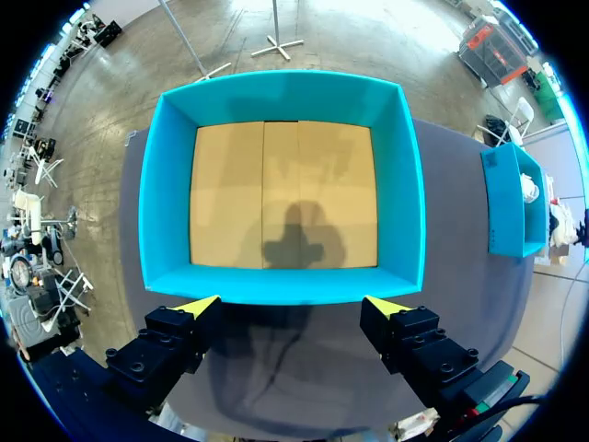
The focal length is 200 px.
Camera-to-spot at pixel (242,293) range? Use meters. Tell me briefly.
Answer: The depth is 0.217 metres.
What's the spatial distance between the spot at pixel (322,275) and the spot at pixel (221,113)? Use meters. Tell me briefly.
Answer: It comes to 0.335 metres.
Would you say the spot at pixel (344,116) or the spot at pixel (162,191) is farther from the camera? Tell me briefly.
Answer: That would be the spot at pixel (344,116).
